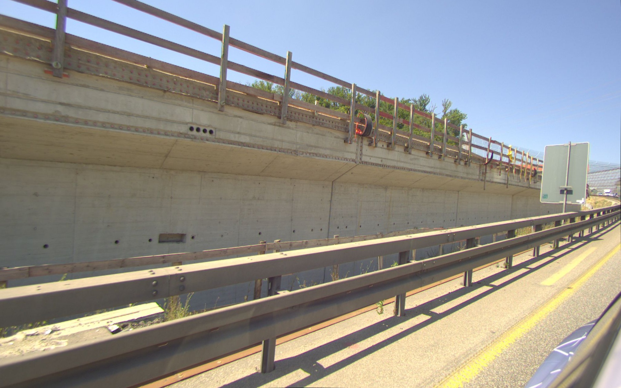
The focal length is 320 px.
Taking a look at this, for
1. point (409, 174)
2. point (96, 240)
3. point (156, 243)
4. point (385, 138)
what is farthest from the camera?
point (409, 174)

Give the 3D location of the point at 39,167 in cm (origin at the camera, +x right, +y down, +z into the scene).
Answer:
(-470, -39, 565)

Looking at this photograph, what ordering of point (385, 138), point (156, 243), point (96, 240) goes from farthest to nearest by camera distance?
point (385, 138), point (156, 243), point (96, 240)

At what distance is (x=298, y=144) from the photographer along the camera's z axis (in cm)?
821

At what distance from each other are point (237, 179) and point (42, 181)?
3873mm

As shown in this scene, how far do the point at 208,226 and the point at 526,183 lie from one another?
2291 centimetres

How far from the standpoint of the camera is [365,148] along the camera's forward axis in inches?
395

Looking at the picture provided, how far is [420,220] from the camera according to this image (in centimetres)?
1458

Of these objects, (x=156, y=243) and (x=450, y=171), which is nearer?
(x=156, y=243)

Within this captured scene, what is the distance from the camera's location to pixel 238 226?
8.35 metres

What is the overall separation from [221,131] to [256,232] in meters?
3.01

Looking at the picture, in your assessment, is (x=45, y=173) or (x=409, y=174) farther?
(x=409, y=174)

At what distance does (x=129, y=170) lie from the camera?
6612mm

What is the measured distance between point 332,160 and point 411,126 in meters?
4.07

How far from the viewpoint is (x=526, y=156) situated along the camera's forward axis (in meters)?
21.2

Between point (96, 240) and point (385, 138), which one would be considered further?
point (385, 138)

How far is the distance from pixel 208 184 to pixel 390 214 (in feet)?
25.7

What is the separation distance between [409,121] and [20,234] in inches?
431

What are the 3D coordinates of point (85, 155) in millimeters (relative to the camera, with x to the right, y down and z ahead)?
(-4069, -624, 5918)

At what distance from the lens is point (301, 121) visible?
8262 millimetres

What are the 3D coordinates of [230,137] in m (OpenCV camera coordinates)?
(-1.64, -1.11, 6.97)

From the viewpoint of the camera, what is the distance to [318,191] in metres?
10.2

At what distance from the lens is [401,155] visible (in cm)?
1143
